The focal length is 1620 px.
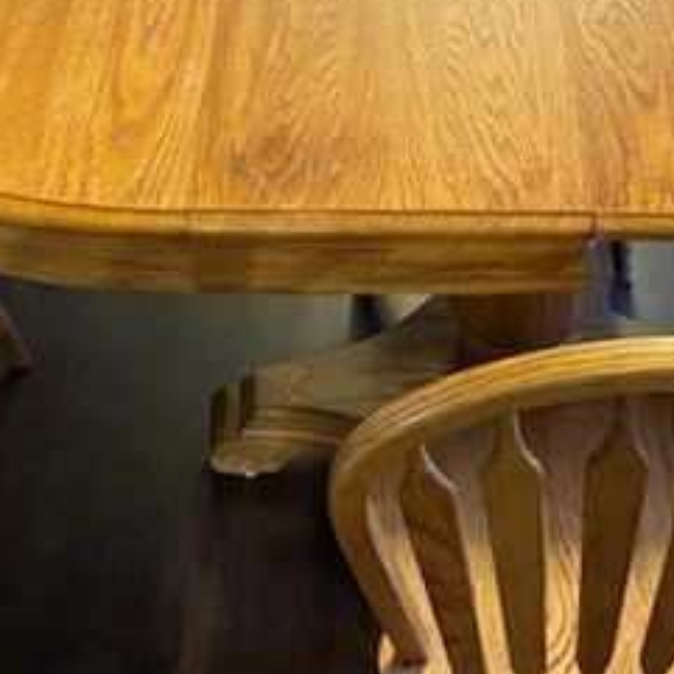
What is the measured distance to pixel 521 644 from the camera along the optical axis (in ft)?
3.70

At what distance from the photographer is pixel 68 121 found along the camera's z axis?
1.25 m

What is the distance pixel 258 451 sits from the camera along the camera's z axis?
6.32 feet

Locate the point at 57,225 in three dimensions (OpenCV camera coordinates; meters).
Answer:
(-0.20, -0.08, 1.17)

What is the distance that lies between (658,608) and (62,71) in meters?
0.62

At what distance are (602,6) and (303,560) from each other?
76 cm

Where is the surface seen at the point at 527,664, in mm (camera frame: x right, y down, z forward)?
(134, 228, 1144)

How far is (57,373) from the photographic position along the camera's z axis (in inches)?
83.0

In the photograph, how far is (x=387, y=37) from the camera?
4.40 feet

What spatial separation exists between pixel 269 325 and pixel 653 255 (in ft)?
1.80

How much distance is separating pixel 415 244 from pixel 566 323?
585mm

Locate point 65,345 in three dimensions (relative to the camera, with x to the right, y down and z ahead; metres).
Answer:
(-0.35, 0.01, 2.15)

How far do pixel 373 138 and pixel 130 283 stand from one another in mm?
211

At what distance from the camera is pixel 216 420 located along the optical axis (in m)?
1.98

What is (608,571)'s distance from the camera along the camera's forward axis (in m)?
1.07

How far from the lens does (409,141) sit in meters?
1.23

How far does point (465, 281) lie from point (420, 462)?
24 centimetres

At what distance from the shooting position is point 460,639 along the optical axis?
114cm
